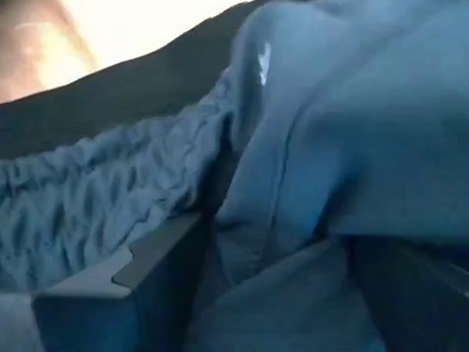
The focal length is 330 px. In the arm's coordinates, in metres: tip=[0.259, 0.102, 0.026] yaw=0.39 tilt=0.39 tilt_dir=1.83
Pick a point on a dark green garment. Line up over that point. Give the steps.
Dark green garment: pixel (277, 240)
Spot straight below the gripper: (279, 227)
Offset right in the picture: about -0.003 m
Offset up in the picture: about -0.001 m
Picture right, in the arm's axes = (cos(yaw), sin(yaw)) = (cos(0.39), sin(0.39)) = (0.925, 0.380)
Picture up, in the arm's axes = (-sin(yaw), cos(yaw)) = (-0.380, 0.925)
Move = offset right * picture right + offset up * picture up = -0.003 * (0.925, 0.380) + (-0.001) * (-0.380, 0.925) = (-0.002, -0.002) m
New position = tip + move = (0.259, 0.102) + (-0.002, -0.002) = (0.257, 0.100) m
Length of the move = sqrt((-0.002)^2 + (-0.002)^2) = 0.003 m
Lined up already (within 0.02 m)? 0.003 < 0.02, so yes
